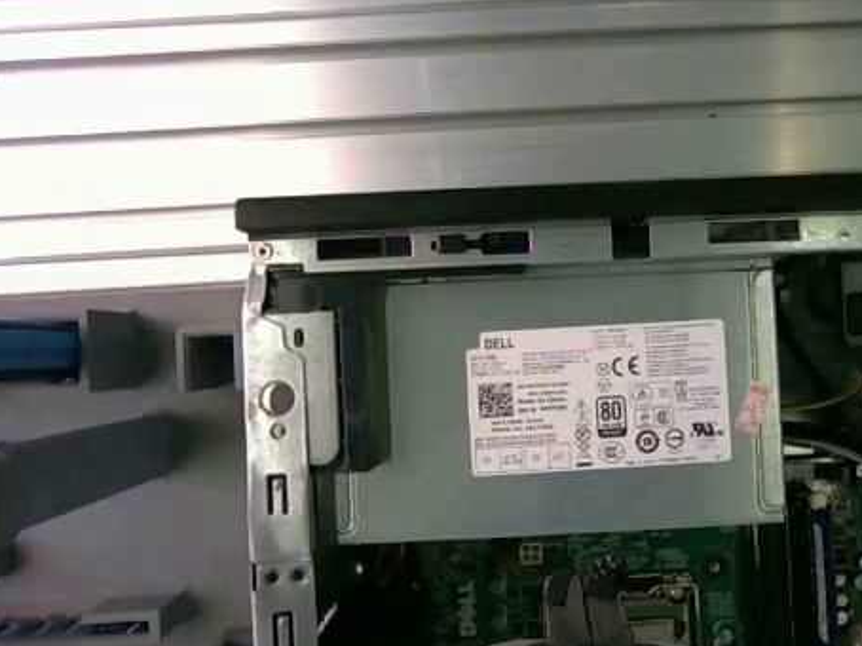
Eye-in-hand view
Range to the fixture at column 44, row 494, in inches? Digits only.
10.4
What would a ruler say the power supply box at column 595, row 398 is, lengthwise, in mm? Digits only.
113
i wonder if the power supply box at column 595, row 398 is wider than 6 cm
yes
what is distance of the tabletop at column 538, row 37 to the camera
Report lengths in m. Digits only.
0.385
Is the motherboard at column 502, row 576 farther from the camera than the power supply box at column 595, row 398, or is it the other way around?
motherboard
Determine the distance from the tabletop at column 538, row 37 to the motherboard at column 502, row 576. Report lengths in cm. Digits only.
26.9
